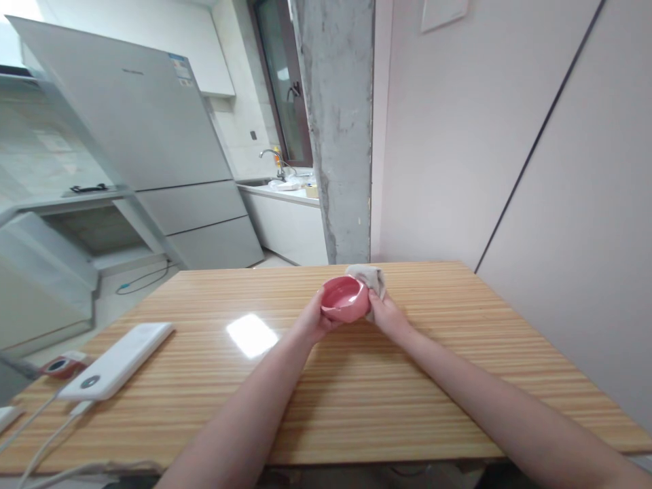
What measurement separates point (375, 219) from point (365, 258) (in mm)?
225

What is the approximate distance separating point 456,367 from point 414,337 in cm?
6.7

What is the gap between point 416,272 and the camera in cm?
57.6

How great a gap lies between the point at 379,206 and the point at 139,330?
74.2 cm

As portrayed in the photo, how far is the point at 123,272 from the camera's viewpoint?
216.7 centimetres

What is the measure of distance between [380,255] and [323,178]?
47.5 centimetres

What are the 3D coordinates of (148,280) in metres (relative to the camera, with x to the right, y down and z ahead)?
(-1.524, 0.413, 1.980)

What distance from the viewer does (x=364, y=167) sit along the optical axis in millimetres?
625

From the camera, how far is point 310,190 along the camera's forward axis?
1.119 meters

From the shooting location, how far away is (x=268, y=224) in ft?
5.596

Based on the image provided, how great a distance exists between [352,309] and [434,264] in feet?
1.220

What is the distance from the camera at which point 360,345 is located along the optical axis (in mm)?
386

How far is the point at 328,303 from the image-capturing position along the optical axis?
0.441 m

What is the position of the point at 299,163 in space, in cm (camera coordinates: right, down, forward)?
(-24.6, -104.0, 205.0)

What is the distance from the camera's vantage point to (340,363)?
35.5 centimetres

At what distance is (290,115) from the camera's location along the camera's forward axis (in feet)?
5.853

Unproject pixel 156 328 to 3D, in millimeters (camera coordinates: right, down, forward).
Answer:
(-336, 221, 458)

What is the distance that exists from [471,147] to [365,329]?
2.250ft
